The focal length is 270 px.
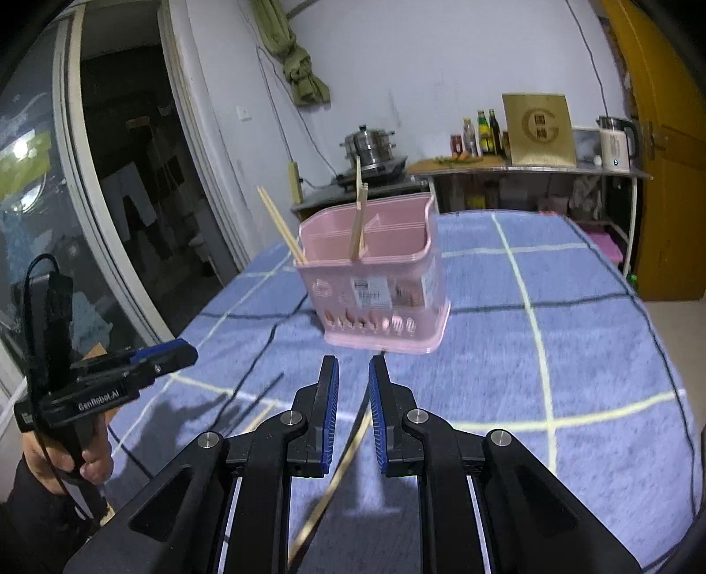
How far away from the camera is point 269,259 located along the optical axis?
66.4 cm

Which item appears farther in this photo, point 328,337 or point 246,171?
point 246,171

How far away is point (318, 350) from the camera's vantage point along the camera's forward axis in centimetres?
32.5

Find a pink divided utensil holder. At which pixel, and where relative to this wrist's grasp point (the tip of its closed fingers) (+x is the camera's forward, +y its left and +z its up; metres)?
(375,282), offset (0.126, -0.022, 0.049)

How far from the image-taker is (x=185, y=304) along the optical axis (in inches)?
101.12

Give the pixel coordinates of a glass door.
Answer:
(66, 198)

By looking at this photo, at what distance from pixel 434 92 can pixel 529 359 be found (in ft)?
5.101

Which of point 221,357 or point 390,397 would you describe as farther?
point 221,357

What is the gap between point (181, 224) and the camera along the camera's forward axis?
282.0 centimetres

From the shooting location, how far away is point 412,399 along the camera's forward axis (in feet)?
0.297

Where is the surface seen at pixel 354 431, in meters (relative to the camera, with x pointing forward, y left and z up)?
(0.220, -0.003, -0.119)

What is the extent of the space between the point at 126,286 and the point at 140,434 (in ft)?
2.645

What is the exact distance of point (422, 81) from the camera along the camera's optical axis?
1.135m

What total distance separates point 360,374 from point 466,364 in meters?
0.109

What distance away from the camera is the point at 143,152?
1996 millimetres

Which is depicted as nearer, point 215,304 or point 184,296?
point 215,304

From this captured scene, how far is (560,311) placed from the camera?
0.805 ft

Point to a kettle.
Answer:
(615, 144)

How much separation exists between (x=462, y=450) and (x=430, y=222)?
0.699 ft

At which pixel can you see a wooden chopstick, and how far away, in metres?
(339, 476), 0.185 metres

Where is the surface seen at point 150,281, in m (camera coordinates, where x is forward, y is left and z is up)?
(2.598, 2.399, 0.174)
